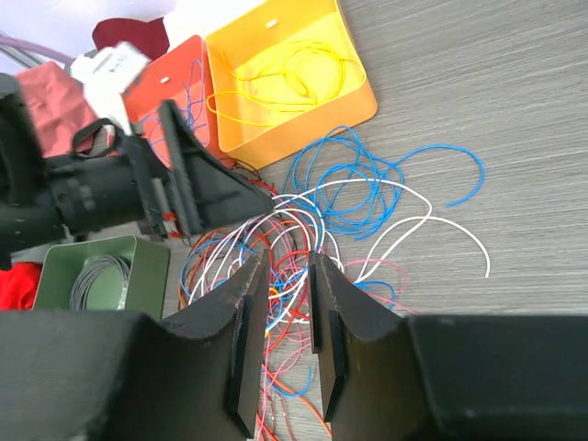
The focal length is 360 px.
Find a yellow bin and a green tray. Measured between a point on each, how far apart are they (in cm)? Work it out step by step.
Yellow bin: pixel (274, 27), depth ≈ 49.1 cm
Green tray: pixel (148, 257), depth ≈ 44.4 cm
Gap in the image plane ≈ 34.7 cm
Depth gap = 49.1 - 44.4 = 4.7 cm
Distance = √(gap in the image plane² + depth gap²) = √(34.7² + 4.7²) = 35.0 cm
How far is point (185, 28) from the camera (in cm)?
54.9
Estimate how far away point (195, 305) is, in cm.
9.0
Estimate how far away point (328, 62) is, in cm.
46.4
